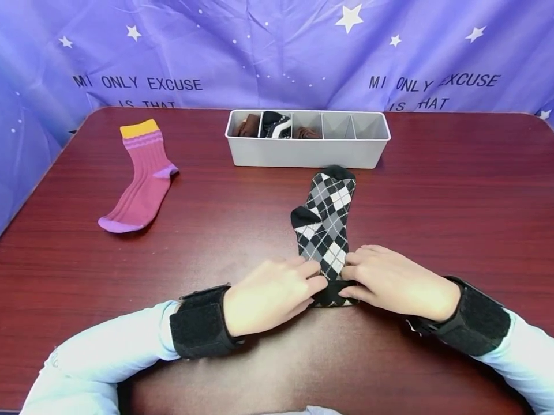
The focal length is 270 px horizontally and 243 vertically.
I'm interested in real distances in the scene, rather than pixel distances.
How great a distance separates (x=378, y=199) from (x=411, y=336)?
0.234 metres

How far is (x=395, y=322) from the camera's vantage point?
34.7 cm

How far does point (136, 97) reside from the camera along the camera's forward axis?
610mm

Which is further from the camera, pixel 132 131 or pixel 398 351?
pixel 132 131

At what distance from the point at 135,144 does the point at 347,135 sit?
1.370 feet

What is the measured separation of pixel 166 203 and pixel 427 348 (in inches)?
17.54

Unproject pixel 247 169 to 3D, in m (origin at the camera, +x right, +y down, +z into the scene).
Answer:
(-0.054, -0.080, 0.511)

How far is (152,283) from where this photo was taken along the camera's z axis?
385 mm

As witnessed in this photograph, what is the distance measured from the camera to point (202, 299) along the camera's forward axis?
26.6cm

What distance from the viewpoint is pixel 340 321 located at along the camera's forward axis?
34.9cm

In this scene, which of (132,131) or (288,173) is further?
(132,131)

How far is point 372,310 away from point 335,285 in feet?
0.209

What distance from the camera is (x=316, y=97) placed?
1.917 feet

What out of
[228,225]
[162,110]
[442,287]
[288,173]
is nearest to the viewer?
[442,287]

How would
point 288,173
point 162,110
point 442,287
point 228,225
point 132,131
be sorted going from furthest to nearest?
point 162,110, point 132,131, point 288,173, point 228,225, point 442,287

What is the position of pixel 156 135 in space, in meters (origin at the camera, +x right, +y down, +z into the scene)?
(-0.246, -0.164, 0.561)

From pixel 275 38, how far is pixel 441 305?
511mm

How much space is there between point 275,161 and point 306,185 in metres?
0.073

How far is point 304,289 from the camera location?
0.276 metres

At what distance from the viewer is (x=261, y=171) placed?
1.663ft

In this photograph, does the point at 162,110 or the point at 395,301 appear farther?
the point at 162,110

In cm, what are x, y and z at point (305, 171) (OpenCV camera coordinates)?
(5.3, -7.3, 49.9)

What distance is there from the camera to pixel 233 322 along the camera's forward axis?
25.5 cm
